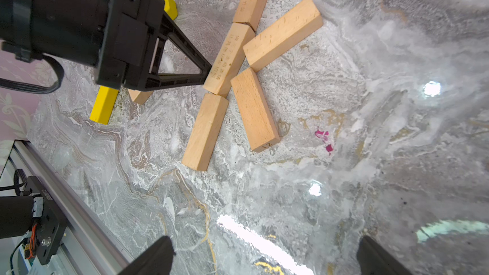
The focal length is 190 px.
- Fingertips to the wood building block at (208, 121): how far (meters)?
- The wood building block at (208, 121) is 0.135 meters away.
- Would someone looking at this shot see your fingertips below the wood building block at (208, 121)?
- Yes.
